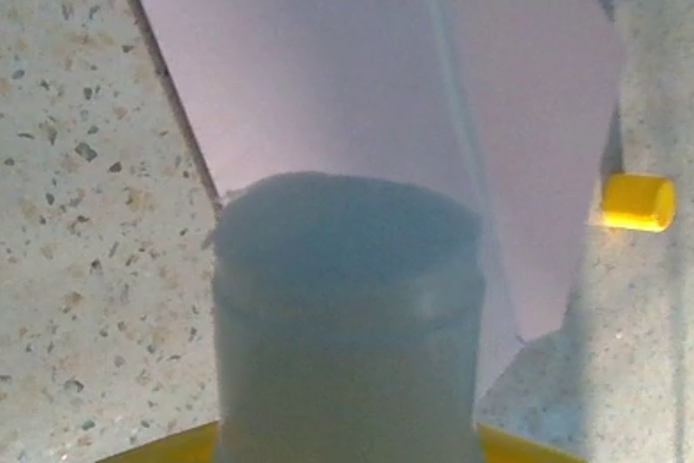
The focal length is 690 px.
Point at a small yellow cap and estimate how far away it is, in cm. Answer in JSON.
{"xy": [634, 203], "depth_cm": 32.1}
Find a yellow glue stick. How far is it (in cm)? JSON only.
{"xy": [346, 351], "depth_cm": 4.9}
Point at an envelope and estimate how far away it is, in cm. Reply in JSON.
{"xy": [335, 18], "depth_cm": 19.6}
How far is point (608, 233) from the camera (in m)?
0.338
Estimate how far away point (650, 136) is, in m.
0.363
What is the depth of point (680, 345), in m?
0.427
